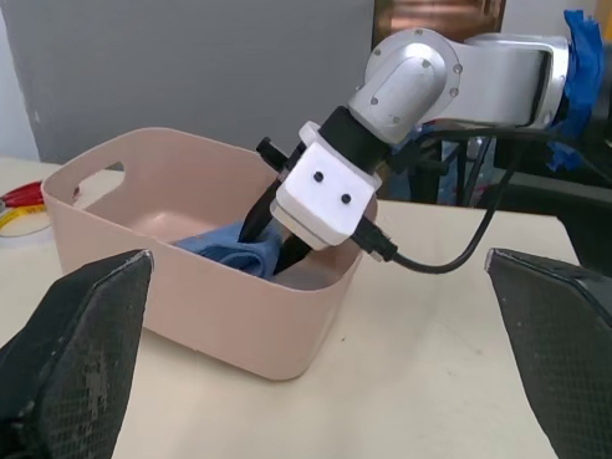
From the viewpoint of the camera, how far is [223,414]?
1.109 ft

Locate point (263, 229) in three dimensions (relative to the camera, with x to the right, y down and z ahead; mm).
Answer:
(-29, -1, 339)

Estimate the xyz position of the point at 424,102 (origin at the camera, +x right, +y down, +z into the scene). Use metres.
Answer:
(0.068, -0.073, 0.276)

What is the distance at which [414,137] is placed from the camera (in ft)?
0.98

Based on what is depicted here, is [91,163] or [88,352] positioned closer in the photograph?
[88,352]

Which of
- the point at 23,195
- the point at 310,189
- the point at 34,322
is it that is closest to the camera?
the point at 34,322

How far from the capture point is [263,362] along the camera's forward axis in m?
0.34

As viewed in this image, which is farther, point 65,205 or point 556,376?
point 65,205

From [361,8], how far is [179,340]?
0.48m

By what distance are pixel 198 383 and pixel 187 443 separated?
0.159ft

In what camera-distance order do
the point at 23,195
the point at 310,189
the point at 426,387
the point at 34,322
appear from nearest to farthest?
the point at 34,322, the point at 310,189, the point at 426,387, the point at 23,195

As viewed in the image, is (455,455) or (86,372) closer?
(86,372)

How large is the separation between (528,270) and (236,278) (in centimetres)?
21.6

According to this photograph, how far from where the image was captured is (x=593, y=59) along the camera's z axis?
27.6cm

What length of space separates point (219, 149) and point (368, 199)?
21.0cm

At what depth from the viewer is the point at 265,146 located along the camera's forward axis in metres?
0.33

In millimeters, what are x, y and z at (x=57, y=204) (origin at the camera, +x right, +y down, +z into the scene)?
(-173, -18, 328)

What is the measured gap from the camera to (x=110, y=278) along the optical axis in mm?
77

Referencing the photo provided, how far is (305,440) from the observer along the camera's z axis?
323 mm

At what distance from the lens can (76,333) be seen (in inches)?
2.54

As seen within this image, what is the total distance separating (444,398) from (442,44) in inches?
9.48

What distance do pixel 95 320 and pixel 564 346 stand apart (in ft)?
0.24

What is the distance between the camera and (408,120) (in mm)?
278
